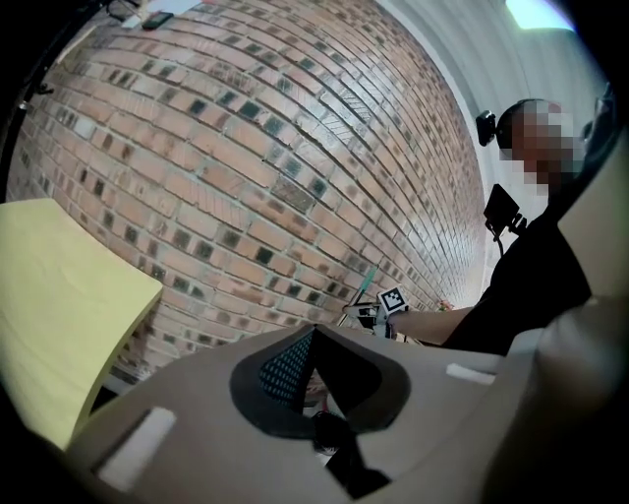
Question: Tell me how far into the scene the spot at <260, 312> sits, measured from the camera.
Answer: Approximately 445 mm.

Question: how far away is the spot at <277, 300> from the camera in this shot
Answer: Close to 456 mm.

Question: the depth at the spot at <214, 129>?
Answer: Its depth is about 256 mm.

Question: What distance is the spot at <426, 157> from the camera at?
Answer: The depth is 523 mm.

